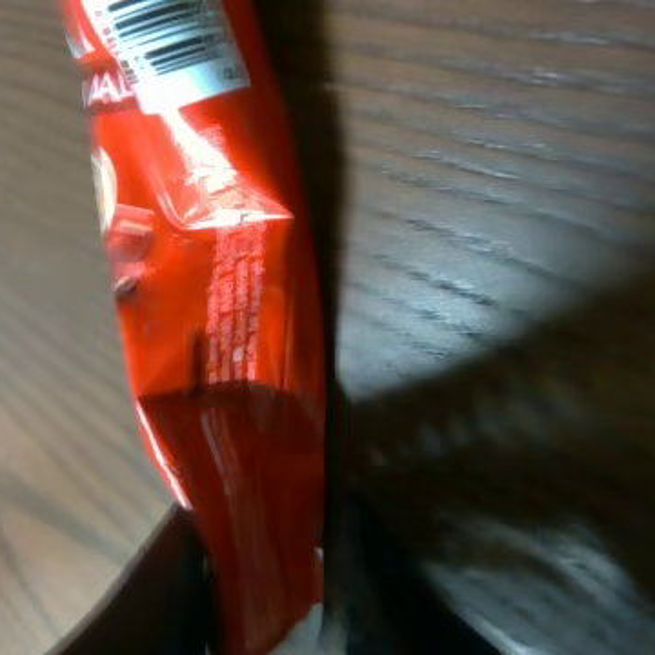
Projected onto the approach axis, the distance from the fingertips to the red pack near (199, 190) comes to 0.01 meters.
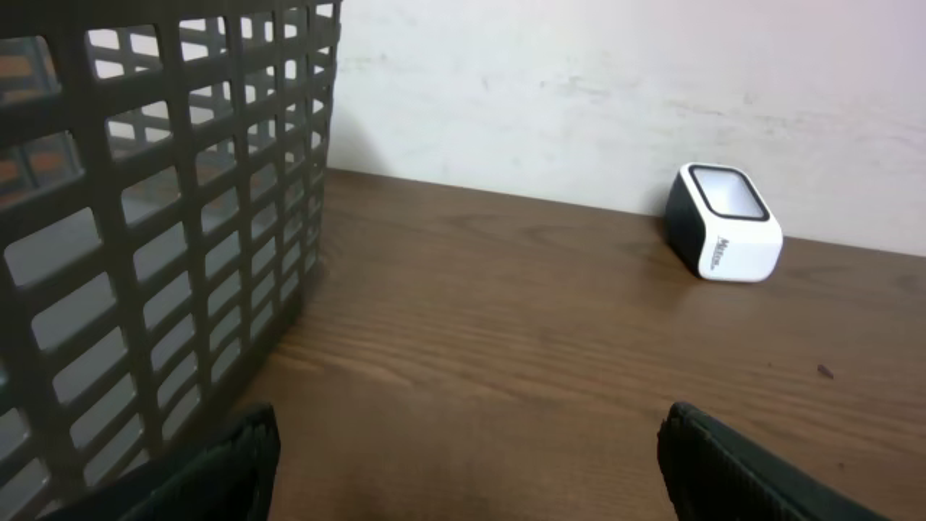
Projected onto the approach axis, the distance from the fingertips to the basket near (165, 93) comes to 0.09 meters.
